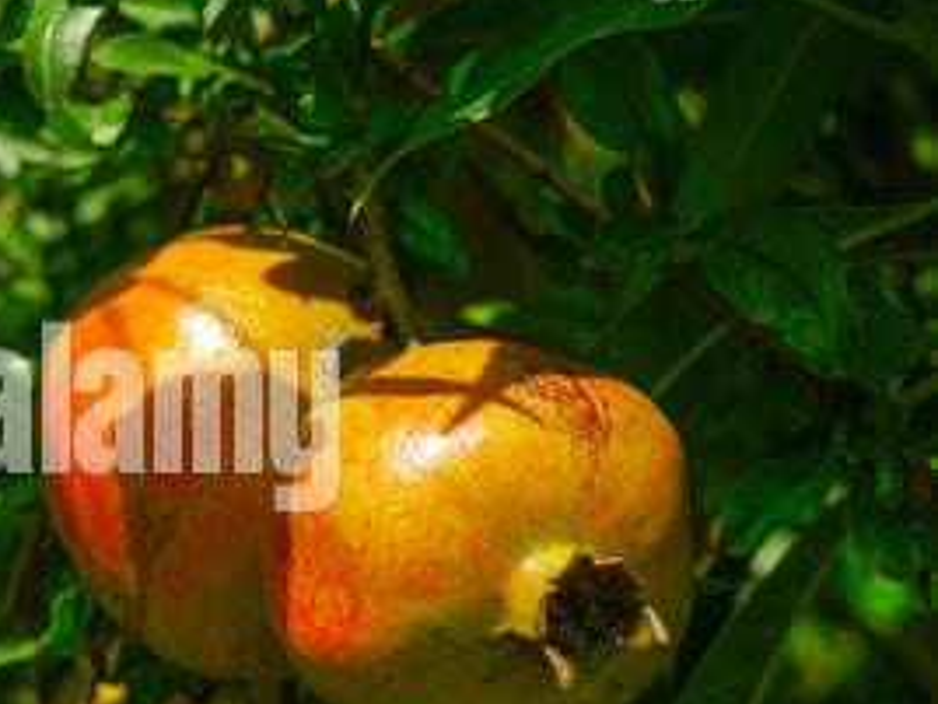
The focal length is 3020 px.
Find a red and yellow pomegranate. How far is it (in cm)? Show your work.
Pixel: (187, 509)
Opposite edges: (152, 646), (229, 229)
Size in pixels = √((229 − 152)² + (646 − 229)²) = 424 px
Physical size ≈ 8.2 cm
Distance from the camera = focal length × physical size / size in pixels = 3020 × 8.2 / 424 = 58.4 cm
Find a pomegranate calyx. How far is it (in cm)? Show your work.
Pixel: (593, 618)
Opposite edges: (544, 656), (642, 583)
Size in pixels = √((642 − 544)² + (656 − 583)²) = 122 px
Physical size ≈ 2.2 cm
Distance from the camera = focal length × physical size / size in pixels = 3020 × 2.2 / 122 = 54.5 cm
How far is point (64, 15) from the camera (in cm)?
57.6
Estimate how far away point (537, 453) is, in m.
0.536
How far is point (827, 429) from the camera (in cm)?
62.0
